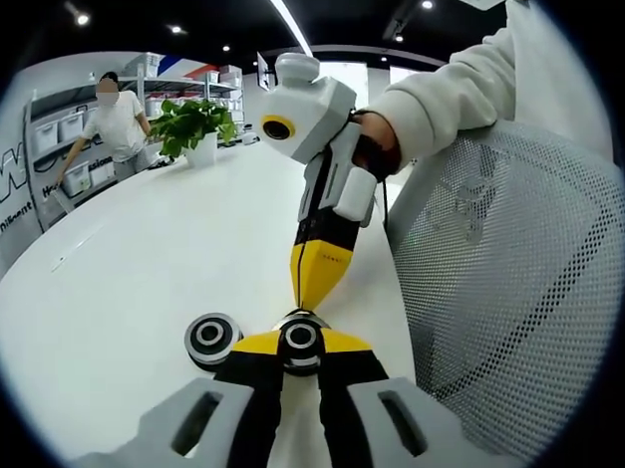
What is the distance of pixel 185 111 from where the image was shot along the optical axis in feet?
1.908

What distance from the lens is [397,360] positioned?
0.120 metres

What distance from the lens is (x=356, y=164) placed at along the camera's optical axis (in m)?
0.142

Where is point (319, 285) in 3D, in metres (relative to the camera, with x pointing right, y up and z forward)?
(0.004, -0.033, 0.132)

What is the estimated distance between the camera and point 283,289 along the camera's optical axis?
0.185 meters

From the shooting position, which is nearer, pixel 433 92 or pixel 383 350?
pixel 383 350

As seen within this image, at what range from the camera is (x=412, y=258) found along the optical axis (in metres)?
0.237

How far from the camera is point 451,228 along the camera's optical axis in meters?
0.194

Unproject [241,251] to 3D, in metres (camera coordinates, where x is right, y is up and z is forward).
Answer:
(-0.082, -0.020, 0.235)

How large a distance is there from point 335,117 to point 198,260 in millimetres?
207

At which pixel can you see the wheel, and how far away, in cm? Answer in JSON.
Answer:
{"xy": [299, 339], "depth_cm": 12.1}

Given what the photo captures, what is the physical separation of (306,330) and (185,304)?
4.69 inches

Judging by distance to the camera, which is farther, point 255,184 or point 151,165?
point 151,165

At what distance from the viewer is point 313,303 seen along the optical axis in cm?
13.4

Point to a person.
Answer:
(120, 118)

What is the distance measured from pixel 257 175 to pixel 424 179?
0.408 metres

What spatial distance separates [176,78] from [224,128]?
2.597m

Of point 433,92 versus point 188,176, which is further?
point 188,176

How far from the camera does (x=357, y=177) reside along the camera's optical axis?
126 mm
